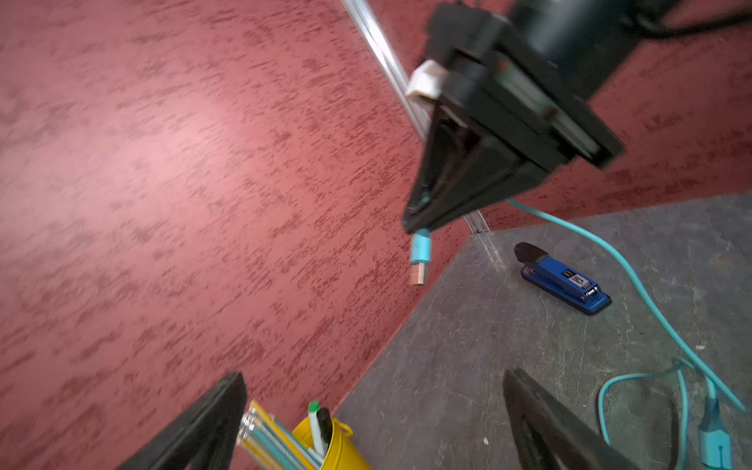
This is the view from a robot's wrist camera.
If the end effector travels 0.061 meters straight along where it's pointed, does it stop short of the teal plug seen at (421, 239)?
yes
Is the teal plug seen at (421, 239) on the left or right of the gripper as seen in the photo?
Looks like right.
